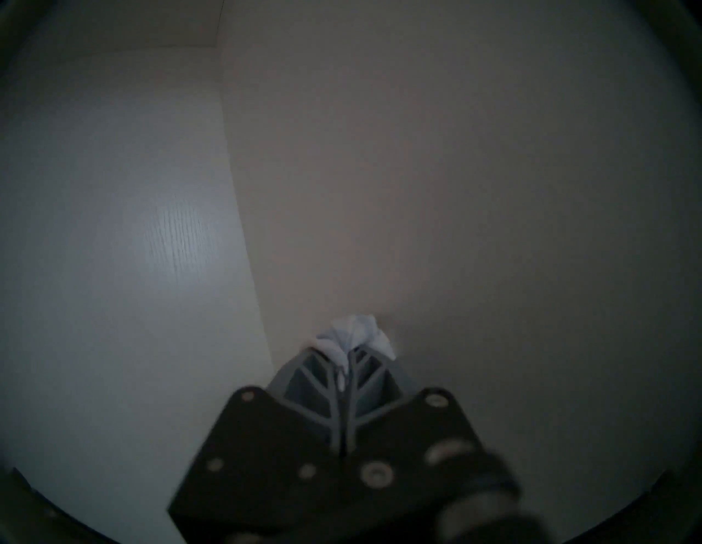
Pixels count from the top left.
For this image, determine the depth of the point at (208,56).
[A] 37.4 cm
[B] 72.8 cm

A

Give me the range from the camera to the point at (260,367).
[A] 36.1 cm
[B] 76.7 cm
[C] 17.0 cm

A

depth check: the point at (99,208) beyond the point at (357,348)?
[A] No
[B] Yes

B

